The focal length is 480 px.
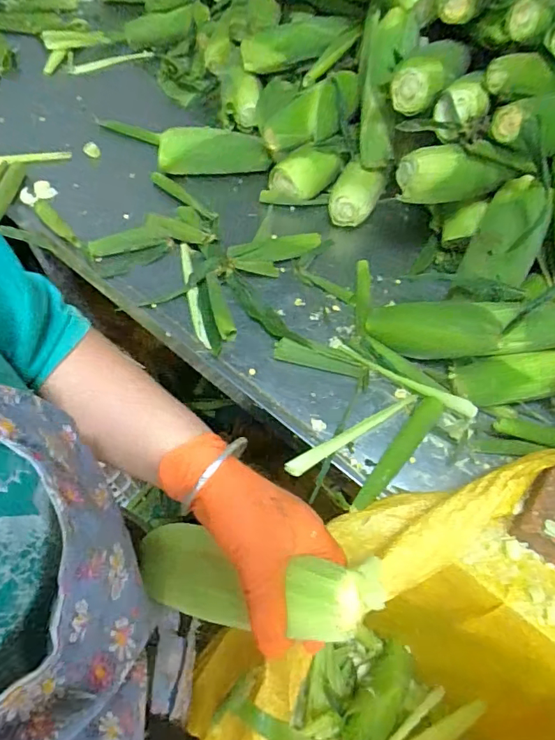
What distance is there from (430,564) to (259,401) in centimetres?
27.0

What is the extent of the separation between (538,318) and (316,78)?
21.18 inches

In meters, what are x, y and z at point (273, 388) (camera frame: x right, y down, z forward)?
(-0.005, 0.024, 0.636)

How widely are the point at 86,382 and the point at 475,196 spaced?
581 millimetres

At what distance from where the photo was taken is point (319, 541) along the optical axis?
13.60 inches

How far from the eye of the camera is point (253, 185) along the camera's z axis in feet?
2.79

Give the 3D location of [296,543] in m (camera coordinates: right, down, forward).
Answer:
(0.013, 0.120, 0.333)

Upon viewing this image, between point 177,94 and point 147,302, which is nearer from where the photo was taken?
point 147,302

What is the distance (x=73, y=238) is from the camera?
0.74m

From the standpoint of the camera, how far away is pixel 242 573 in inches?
12.20

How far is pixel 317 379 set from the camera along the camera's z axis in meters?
0.64

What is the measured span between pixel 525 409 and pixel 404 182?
1.092ft

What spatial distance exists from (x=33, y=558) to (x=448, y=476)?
47.5cm

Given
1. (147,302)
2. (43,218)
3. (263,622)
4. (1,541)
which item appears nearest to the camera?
(1,541)

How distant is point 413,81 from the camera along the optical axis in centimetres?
64.2

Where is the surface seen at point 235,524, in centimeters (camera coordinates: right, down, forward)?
(-2.8, 10.0, 31.5)

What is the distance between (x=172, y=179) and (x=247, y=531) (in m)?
0.70

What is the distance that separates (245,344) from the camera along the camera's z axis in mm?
661

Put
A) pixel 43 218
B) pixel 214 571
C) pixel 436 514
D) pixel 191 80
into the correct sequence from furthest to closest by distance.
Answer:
pixel 191 80 → pixel 43 218 → pixel 436 514 → pixel 214 571

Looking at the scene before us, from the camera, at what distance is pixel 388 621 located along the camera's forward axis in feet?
2.49

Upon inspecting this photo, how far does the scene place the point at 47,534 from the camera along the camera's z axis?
221 millimetres

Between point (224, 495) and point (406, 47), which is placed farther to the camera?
point (406, 47)

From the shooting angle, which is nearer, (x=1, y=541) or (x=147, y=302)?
(x=1, y=541)
